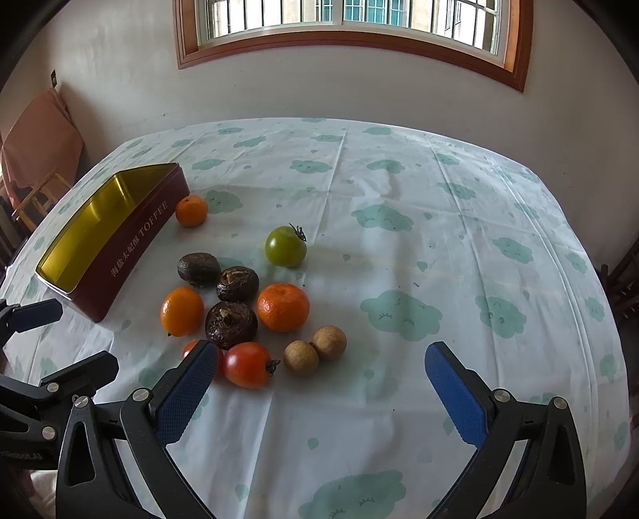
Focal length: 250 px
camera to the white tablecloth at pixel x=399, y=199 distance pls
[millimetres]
300 mm
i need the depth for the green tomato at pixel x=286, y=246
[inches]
8.2 in
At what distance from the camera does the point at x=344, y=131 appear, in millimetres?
461 mm
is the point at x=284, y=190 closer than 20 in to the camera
yep
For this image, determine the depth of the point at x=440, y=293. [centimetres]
20.9 cm
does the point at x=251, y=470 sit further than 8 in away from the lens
nope
